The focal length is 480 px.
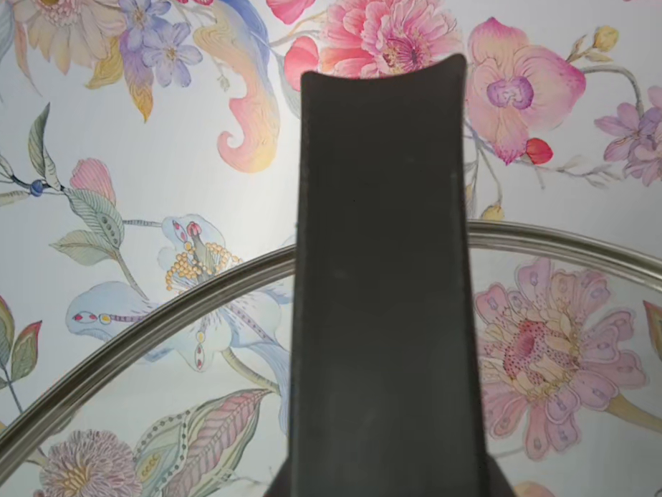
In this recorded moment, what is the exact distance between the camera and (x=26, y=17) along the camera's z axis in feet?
1.455

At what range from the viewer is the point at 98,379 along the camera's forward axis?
196mm

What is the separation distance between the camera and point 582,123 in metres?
0.349

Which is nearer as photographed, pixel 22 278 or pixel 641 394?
pixel 641 394

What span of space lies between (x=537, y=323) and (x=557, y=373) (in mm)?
41

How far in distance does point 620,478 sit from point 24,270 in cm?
53.6

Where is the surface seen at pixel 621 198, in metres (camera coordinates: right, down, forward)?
(0.228, -0.037, 0.349)

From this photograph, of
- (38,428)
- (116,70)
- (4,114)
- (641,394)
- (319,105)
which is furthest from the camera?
(4,114)

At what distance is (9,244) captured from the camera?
1.555 feet

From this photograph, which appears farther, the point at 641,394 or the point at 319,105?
the point at 641,394

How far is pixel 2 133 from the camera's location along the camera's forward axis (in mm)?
463

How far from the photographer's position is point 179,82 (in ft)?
1.373

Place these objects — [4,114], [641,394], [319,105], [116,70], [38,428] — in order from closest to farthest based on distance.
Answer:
[319,105] → [38,428] → [641,394] → [116,70] → [4,114]

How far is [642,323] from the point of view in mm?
355

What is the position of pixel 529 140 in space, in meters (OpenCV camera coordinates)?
(0.158, -0.081, 0.359)

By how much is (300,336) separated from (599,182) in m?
0.353

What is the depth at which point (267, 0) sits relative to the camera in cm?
39.3

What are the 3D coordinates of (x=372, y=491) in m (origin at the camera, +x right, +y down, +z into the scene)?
(0.006, 0.032, 0.071)

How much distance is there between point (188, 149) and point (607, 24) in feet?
1.156

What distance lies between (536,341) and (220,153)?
0.299m

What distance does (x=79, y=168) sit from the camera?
1.470ft

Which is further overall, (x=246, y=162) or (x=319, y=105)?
(x=246, y=162)

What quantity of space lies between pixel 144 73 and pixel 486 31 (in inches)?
11.39
